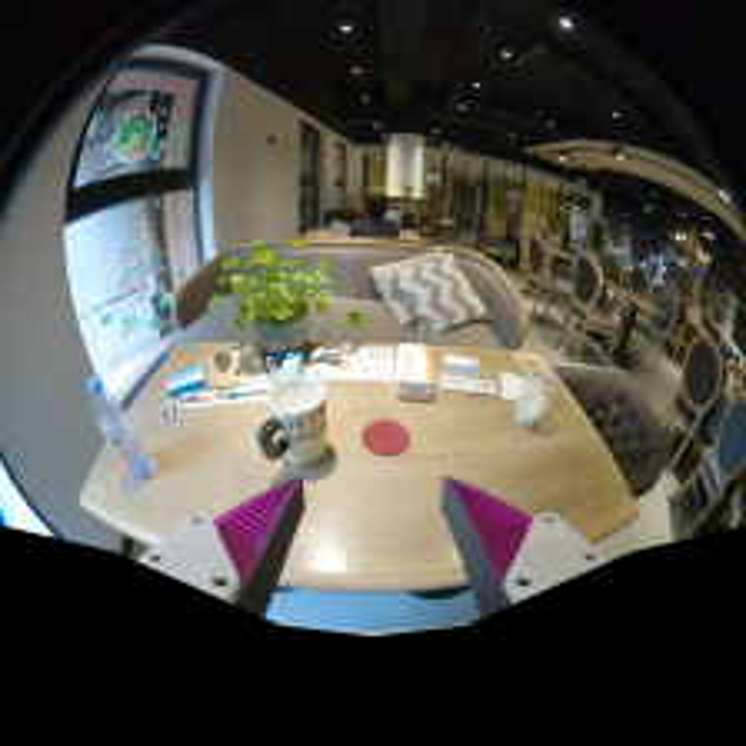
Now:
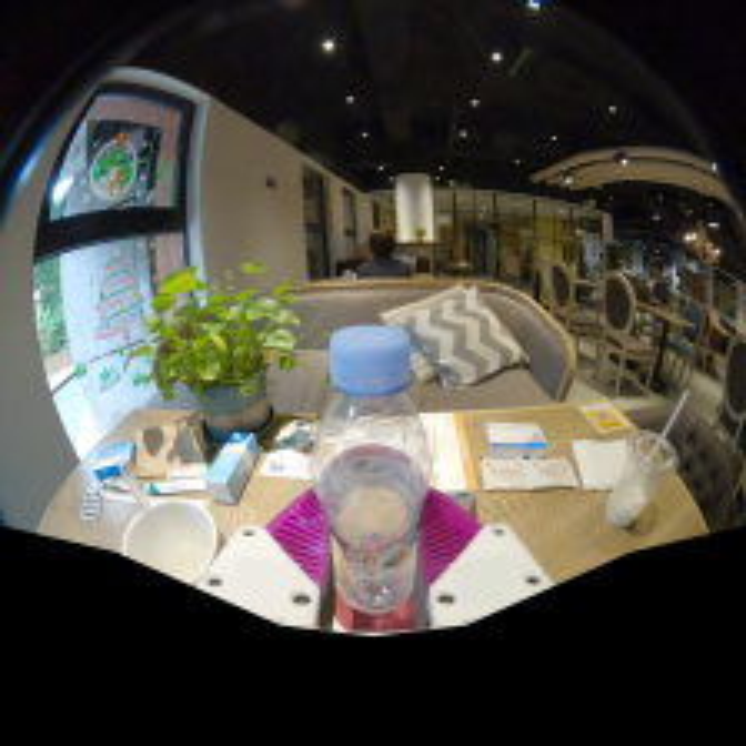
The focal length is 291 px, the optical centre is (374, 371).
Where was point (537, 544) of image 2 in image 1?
[468, 419]
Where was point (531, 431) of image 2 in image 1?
[472, 361]
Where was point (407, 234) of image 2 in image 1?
[396, 190]
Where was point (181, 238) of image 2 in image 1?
[191, 194]
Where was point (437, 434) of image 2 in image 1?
[412, 354]
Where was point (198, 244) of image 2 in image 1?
[207, 201]
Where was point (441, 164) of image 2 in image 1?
[436, 128]
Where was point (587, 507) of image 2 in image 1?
[503, 409]
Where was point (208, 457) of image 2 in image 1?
[266, 370]
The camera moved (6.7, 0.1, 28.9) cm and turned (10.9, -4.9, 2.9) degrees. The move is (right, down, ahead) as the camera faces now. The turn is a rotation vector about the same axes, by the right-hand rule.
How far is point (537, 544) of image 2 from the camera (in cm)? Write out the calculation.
In image 1: (468, 419)
Lens distortion: too large to triangulate
Depth ≈ 24.3 cm
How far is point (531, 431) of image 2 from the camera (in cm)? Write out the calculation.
In image 1: (472, 361)
Lens distortion: too large to triangulate
Depth ≈ 40.5 cm
